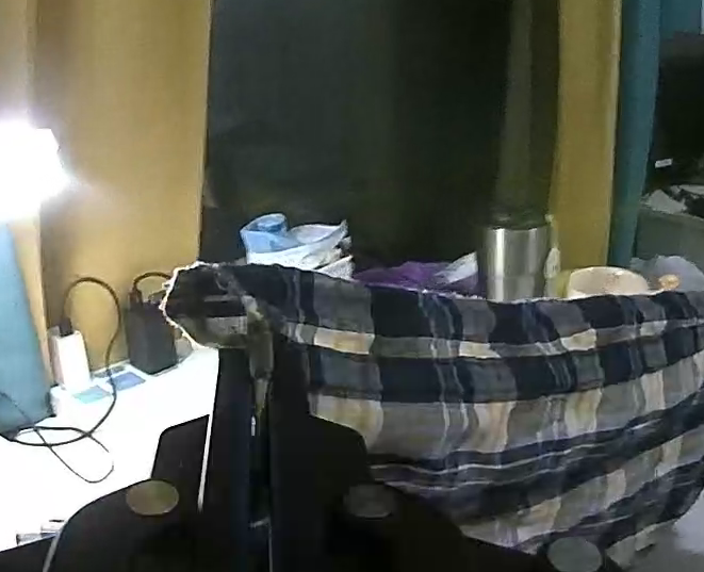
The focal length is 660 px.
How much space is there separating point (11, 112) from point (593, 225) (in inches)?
34.12

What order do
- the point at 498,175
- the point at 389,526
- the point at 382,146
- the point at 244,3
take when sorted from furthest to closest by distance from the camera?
the point at 498,175 → the point at 382,146 → the point at 244,3 → the point at 389,526

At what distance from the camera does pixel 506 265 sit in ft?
2.253

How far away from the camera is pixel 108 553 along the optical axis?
0.069 metres

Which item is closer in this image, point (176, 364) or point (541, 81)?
point (176, 364)

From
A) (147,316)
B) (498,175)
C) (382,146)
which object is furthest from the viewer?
(498,175)

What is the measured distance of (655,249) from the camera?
4.481 feet

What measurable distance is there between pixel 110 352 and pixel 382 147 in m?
0.473

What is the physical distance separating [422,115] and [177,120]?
44.6cm

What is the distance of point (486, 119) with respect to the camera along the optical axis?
101.7 centimetres

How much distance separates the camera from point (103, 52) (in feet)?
1.709

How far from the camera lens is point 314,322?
144 millimetres

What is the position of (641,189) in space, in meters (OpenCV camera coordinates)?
(0.545, -0.164, 1.133)

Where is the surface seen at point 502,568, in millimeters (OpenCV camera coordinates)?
(20, 36, 76)

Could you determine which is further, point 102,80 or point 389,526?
point 102,80

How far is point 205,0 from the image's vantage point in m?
0.556

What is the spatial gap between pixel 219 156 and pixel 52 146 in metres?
0.334

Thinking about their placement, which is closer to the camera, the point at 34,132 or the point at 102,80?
the point at 34,132

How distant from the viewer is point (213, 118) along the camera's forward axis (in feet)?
2.337

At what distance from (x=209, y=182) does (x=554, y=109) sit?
0.579 meters

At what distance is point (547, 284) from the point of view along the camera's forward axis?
69.4 cm

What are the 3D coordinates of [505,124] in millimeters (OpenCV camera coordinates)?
(254, -256, 1028)

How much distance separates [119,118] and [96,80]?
44 mm
